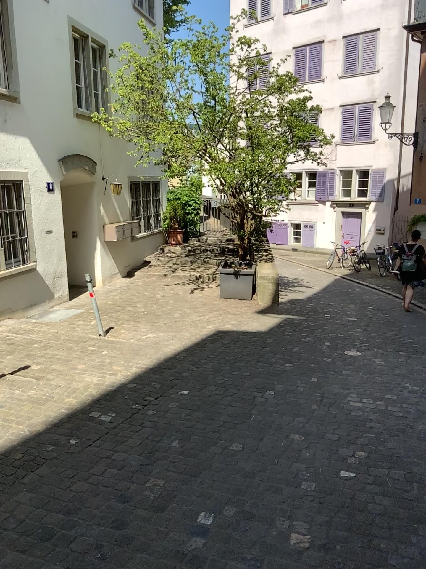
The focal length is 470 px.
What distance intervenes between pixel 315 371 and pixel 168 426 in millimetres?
1940

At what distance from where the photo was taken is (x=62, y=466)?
116 inches

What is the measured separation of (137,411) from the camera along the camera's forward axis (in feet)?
12.6

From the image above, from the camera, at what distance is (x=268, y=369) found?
4.95 meters

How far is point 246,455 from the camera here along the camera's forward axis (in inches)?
122

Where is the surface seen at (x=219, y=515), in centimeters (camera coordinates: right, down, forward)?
(3, 121, 245)

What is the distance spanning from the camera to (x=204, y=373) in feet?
15.8

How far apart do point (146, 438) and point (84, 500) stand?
80 centimetres

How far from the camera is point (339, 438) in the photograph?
3.37 m

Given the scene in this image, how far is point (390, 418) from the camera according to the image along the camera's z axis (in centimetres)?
372

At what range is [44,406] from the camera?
3895 millimetres

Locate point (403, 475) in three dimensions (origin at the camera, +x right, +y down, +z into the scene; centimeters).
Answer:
(115, 116, 286)

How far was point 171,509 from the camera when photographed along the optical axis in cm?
251

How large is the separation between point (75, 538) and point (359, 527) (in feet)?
4.59

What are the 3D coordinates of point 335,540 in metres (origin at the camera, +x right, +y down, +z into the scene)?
(0.58, 1.23, 2.27)
